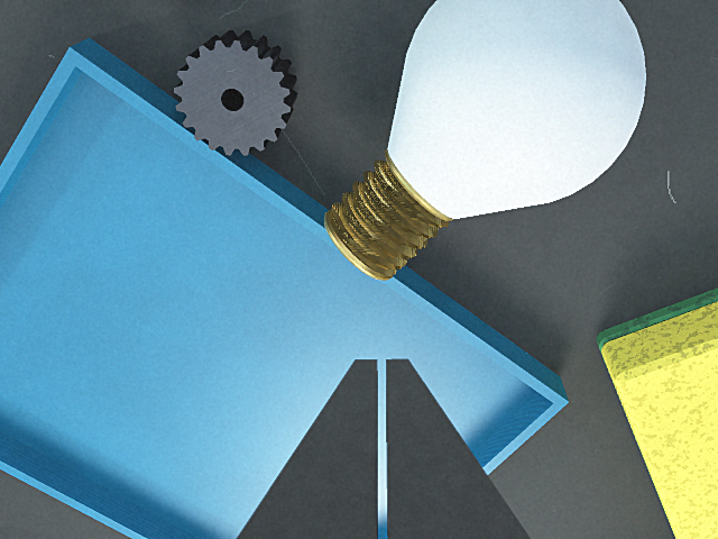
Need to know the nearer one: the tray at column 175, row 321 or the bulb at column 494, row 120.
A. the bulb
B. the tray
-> A
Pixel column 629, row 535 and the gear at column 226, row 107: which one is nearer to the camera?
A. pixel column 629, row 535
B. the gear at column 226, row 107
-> B
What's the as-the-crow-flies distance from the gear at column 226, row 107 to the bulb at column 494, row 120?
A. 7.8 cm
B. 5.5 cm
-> A
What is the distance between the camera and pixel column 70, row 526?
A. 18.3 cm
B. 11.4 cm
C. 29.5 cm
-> C
